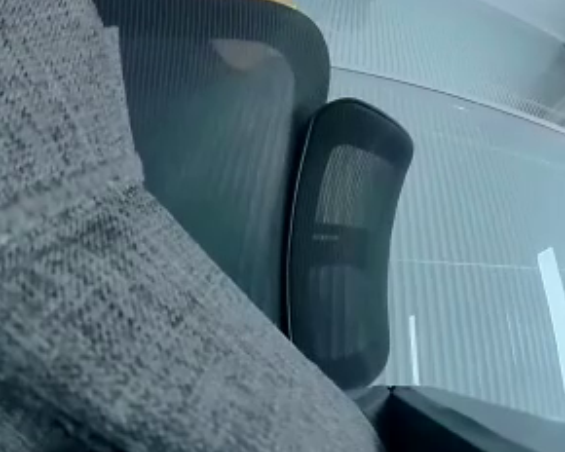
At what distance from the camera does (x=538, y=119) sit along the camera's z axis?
72.3 centimetres

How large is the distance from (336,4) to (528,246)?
1.06 meters

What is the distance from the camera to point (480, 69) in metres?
0.83

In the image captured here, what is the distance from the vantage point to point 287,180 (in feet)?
1.06

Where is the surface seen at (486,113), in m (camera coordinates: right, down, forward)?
(0.594, -0.361, 0.720)

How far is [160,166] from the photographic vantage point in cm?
25.8

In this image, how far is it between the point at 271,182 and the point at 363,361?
0.26 meters

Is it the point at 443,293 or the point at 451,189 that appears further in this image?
the point at 451,189

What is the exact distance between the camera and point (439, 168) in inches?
24.54

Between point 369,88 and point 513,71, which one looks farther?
point 513,71

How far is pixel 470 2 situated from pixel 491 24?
22.5 centimetres

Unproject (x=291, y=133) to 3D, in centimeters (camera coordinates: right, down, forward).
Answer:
(0.6, -9.9, 31.5)

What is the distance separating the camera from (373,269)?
1.221 ft

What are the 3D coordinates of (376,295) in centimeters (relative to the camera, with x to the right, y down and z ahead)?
(12.5, 9.6, 38.0)

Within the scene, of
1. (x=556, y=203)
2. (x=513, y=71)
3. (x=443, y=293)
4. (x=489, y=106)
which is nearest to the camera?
(x=443, y=293)

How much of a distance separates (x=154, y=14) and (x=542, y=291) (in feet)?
2.62

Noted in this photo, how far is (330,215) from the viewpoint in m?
0.34

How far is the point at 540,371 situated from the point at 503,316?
0.488ft

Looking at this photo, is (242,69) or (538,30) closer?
(242,69)

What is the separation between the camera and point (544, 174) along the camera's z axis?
0.63m

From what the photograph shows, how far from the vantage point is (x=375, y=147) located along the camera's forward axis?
0.33 metres

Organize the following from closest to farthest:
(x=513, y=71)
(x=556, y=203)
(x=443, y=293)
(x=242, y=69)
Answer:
(x=242, y=69), (x=443, y=293), (x=556, y=203), (x=513, y=71)

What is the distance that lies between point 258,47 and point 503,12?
1.89 meters
